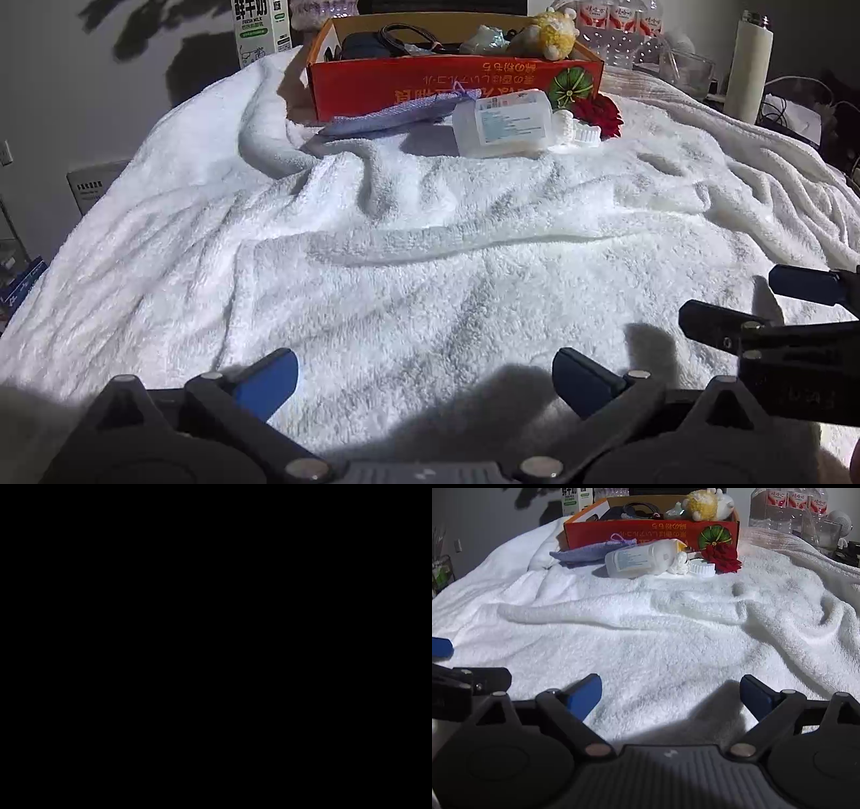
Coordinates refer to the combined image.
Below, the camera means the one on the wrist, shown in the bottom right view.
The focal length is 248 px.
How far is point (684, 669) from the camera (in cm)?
18.5
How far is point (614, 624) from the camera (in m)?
0.226
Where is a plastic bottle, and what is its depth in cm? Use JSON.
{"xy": [642, 558], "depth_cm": 31.3}
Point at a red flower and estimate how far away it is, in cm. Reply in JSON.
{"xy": [722, 555], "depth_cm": 35.1}
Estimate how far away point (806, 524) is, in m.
0.417
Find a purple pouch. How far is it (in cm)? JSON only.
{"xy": [593, 550], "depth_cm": 36.9}
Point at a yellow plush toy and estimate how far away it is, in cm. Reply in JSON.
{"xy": [706, 506], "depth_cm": 36.9}
